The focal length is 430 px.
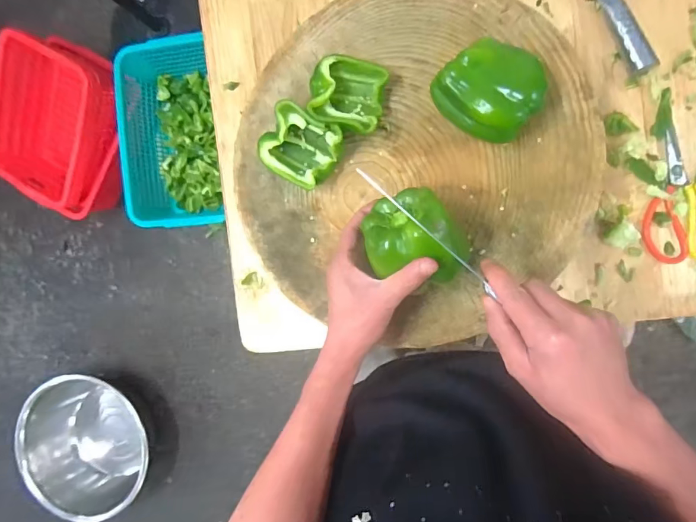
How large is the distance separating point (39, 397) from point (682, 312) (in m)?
1.826

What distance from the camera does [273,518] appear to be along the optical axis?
364 mm

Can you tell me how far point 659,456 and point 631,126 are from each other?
17.61 inches

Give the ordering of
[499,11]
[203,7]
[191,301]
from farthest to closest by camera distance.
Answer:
1. [191,301]
2. [203,7]
3. [499,11]

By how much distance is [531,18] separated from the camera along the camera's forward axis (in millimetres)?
438

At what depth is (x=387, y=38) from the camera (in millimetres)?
483

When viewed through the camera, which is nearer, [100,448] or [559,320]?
[559,320]

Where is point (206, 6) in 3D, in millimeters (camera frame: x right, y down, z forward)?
(-218, -398, 687)

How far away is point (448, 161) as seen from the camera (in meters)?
0.478

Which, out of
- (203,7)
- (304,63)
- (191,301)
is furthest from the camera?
(191,301)

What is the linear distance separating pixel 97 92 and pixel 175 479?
1.352 m

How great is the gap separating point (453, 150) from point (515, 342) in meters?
0.241

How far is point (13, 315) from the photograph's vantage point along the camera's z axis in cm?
172.2

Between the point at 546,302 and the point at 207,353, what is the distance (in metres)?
1.496

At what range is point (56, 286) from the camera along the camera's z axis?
1.689 metres

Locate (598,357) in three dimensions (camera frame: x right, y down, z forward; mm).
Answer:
(185, 71, 297)

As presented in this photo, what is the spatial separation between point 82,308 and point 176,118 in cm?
102.2

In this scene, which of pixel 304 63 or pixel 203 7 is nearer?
pixel 304 63

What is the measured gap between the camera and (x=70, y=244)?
166.4cm

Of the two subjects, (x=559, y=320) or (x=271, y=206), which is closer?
(x=559, y=320)

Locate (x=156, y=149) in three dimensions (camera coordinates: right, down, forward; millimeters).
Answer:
(-435, -258, 1026)

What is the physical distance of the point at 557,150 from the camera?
1.457 feet

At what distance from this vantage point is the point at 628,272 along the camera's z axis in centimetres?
55.9
